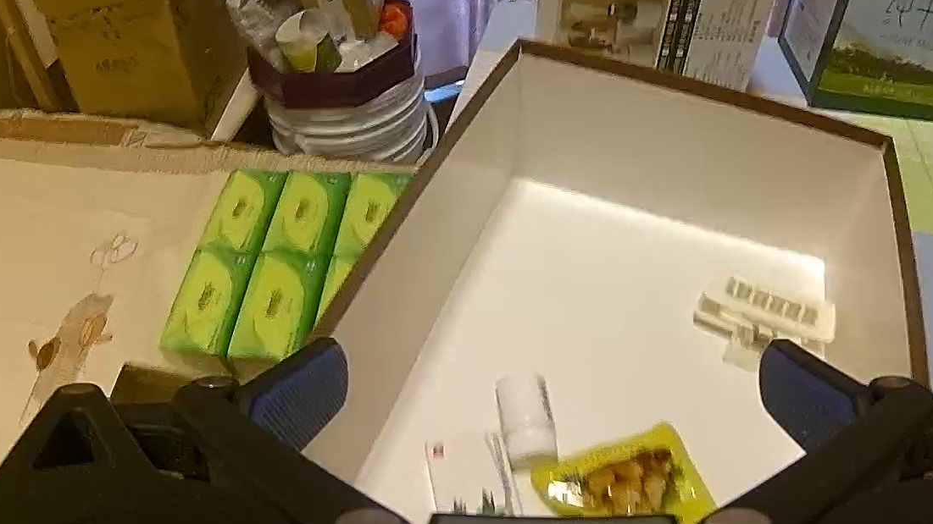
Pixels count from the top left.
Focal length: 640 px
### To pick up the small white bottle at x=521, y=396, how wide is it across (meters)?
0.025 meters

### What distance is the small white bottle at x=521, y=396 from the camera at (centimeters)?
30.8 centimeters

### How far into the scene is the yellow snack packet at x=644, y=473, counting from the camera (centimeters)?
29.4 centimeters

